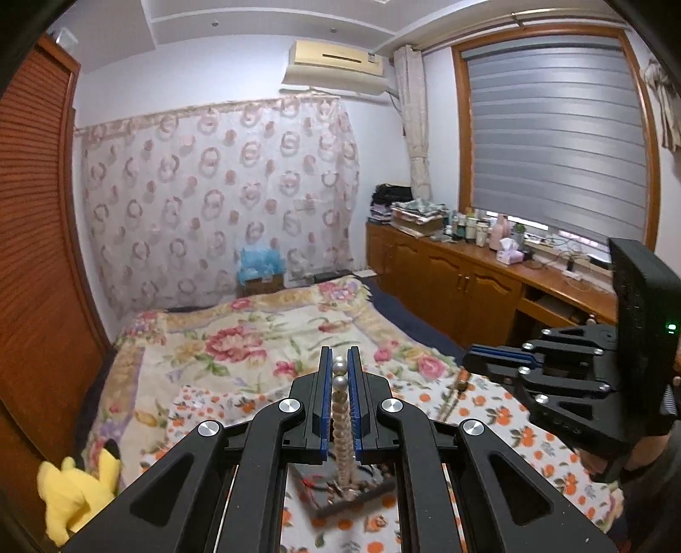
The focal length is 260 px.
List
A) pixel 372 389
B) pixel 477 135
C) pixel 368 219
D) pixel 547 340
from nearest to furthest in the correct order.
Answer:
1. pixel 372 389
2. pixel 547 340
3. pixel 477 135
4. pixel 368 219

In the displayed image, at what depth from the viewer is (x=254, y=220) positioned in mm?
1945

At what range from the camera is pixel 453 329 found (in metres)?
1.62

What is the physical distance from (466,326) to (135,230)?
8.014 feet

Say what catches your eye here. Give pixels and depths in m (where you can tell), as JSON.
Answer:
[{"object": "pearl necklace", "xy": [340, 409]}, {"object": "orange-print cloth", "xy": [510, 430], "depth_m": 0.340}]

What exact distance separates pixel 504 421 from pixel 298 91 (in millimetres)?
2357

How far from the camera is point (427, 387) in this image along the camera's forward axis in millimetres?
460

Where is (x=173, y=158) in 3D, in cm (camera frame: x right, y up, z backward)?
(-122.8, 96.7, -145.6)

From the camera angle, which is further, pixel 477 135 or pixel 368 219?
pixel 368 219

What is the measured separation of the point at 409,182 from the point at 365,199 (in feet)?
1.57

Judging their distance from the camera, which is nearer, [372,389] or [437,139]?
[372,389]

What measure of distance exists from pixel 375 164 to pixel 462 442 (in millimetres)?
2427

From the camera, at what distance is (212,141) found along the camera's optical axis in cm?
155.4

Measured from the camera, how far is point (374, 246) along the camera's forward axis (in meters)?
2.34

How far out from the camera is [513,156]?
4.372 feet

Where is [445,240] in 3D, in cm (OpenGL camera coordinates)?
(72.9, 33.9, -169.1)

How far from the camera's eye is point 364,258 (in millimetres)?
2481

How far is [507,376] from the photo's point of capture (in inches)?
5.52
